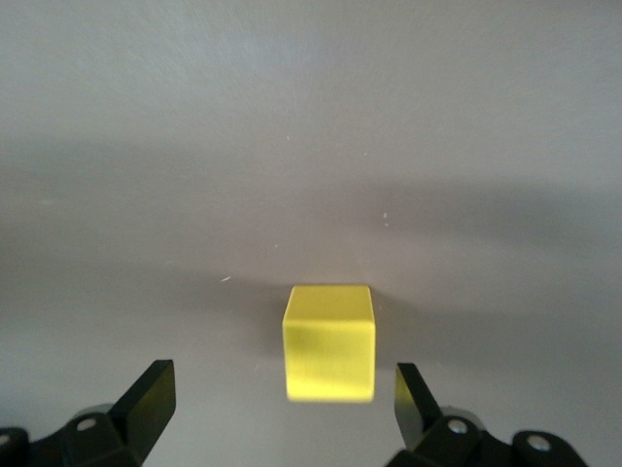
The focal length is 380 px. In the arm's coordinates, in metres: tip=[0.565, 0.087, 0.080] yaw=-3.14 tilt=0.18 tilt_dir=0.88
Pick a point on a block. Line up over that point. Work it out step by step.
Block: pixel (328, 325)
Where the gripper would land: (300, 329)
Gap right in the image: about 0.015 m
Gap up in the image: about 0.003 m
Image right, in the arm's axes = (cos(yaw), sin(yaw)) = (cos(-3.14), sin(-3.14)) = (-1.000, -0.002)
Image up, in the arm's axes = (-sin(yaw), cos(yaw)) = (0.002, -1.000)
Move = gap right * image right + gap up * image up = 0.015 * (-1.000, -0.002) + 0.003 * (0.002, -1.000) = (-0.015, -0.003) m
New position = tip + move = (0.565, 0.087) + (-0.015, -0.003) = (0.550, 0.084) m
Distance to move = sqrt((-0.015)^2 + (-0.003)^2) = 0.015 m
Lined up already (within 0.02 m)? 0.015 < 0.02, so yes
